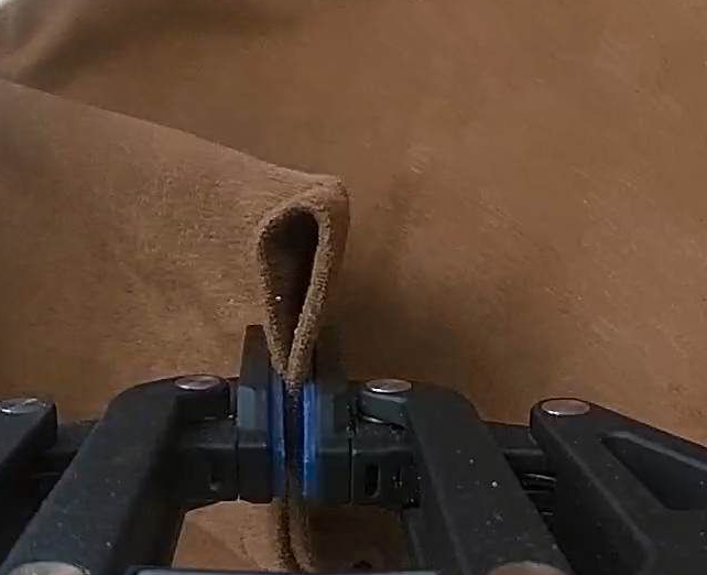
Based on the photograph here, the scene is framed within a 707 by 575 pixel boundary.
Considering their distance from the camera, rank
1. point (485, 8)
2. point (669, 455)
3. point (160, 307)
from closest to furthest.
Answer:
point (669, 455)
point (160, 307)
point (485, 8)

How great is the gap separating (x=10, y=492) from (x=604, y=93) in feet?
0.493

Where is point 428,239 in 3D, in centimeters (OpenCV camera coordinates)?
(1.7, -1.1, 18.4)

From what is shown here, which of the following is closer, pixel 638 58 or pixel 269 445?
pixel 269 445

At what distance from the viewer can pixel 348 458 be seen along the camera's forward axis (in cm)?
9.8

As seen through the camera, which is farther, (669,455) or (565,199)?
(565,199)

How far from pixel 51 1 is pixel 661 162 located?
0.573 feet

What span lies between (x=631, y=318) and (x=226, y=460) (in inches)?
3.76

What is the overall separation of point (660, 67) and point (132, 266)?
123 mm

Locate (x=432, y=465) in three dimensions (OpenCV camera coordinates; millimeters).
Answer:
(8, 18, 81)

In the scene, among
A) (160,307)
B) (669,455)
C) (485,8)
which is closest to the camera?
(669,455)

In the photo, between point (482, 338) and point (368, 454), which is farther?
point (482, 338)

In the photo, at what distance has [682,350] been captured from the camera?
15.1 cm

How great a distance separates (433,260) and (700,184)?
61 mm

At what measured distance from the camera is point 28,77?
22.2 cm

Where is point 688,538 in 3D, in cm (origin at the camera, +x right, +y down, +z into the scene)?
(2.9, 2.3, 6.5)

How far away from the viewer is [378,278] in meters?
0.185

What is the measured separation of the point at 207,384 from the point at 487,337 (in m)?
0.083

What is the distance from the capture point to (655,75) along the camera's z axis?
0.171m

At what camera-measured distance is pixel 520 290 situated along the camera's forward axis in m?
0.171

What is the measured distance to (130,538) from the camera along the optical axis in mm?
67

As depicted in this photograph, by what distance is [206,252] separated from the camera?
0.155 meters

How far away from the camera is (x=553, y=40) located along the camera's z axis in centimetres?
18.7
